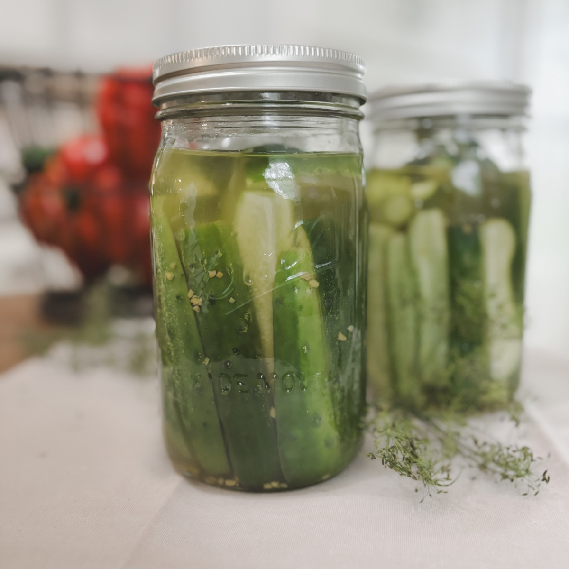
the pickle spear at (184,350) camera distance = 36 centimeters
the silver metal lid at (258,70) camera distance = 33 centimeters
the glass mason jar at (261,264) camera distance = 34 centimeters
